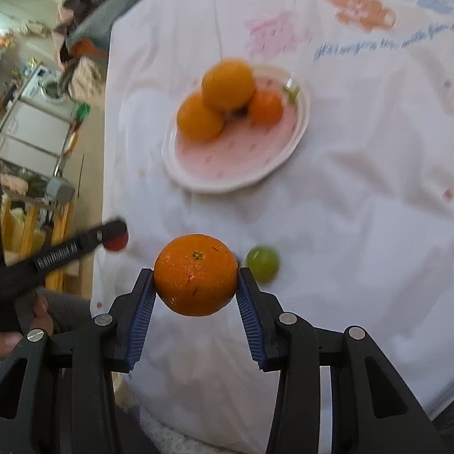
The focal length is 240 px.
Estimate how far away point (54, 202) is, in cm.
191.6
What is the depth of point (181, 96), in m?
0.354
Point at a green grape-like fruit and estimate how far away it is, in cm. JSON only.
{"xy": [262, 261], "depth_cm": 19.4}
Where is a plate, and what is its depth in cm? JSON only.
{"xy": [224, 166], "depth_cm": 27.6}
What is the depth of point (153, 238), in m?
0.292
